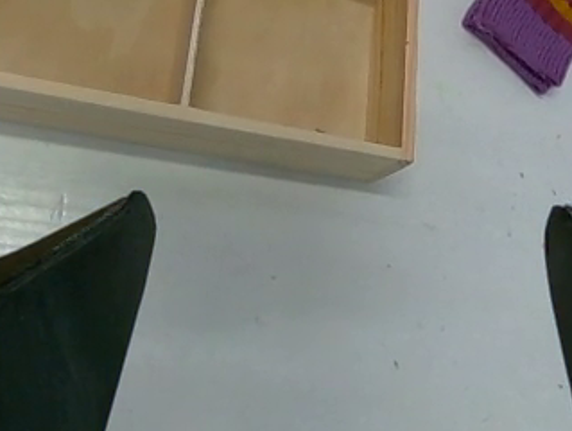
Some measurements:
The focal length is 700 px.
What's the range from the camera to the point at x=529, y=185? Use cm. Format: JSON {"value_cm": 42}
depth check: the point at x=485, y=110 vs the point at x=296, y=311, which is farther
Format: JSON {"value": "point at x=485, y=110"}
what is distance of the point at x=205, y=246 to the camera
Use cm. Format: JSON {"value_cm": 35}
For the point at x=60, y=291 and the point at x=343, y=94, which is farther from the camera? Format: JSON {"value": "point at x=343, y=94"}
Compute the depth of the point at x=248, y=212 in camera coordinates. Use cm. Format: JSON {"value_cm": 36}
